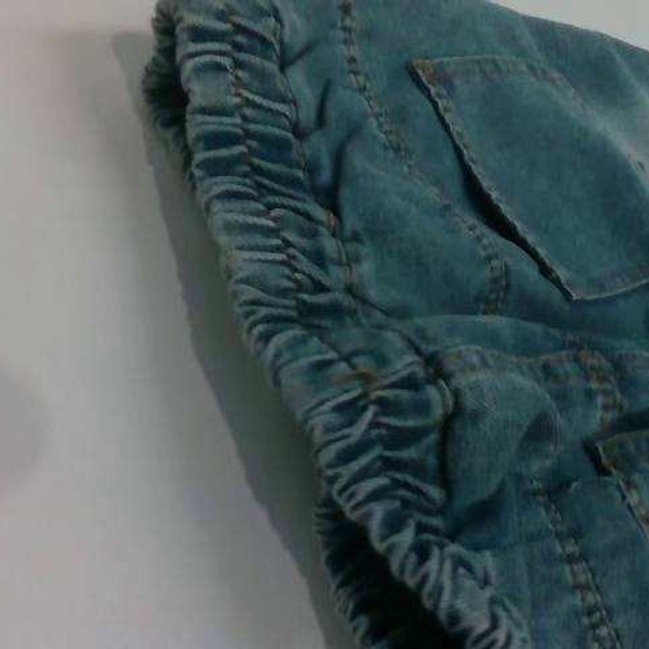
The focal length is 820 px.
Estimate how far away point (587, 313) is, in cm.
32.7
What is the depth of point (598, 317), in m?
0.33
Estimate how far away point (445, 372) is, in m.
0.23
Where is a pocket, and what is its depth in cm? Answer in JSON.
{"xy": [573, 196], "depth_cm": 37.4}
